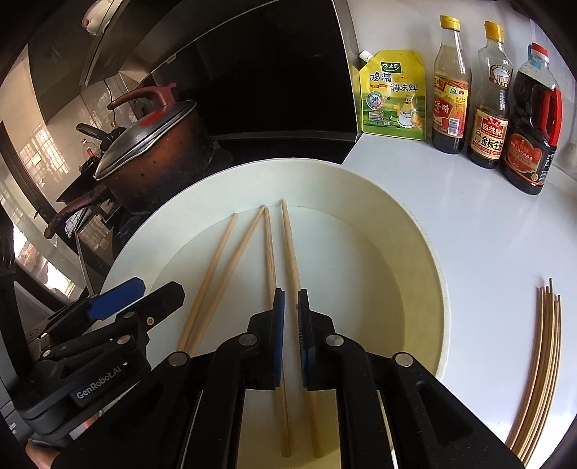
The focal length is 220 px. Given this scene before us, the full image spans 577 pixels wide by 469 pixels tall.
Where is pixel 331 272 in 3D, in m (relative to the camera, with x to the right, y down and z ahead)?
(0.035, 0.023, 0.185)

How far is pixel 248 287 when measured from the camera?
0.640 ft

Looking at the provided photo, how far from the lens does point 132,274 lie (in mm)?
202

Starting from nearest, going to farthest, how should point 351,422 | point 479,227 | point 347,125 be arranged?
1. point 351,422
2. point 479,227
3. point 347,125

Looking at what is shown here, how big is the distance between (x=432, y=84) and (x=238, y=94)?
1.309ft

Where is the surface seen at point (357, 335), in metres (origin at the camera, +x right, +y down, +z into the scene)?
(0.049, 0.065, 0.147)

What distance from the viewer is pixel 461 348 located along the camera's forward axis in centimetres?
13.2

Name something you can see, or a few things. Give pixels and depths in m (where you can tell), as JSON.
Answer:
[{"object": "kitchen counter", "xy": [486, 252]}, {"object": "yellow seasoning pouch", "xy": [392, 97], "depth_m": 0.301}]

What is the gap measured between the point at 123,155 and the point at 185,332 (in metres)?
0.21

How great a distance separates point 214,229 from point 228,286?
0.09 metres

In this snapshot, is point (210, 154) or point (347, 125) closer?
point (210, 154)

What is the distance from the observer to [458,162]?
0.27m

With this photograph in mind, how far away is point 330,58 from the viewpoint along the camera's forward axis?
0.26 metres

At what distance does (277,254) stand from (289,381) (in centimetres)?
11.5

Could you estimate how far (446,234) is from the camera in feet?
0.67

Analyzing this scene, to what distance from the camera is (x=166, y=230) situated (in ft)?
0.76

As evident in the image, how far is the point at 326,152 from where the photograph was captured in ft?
1.17

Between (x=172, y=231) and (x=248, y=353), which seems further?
(x=172, y=231)
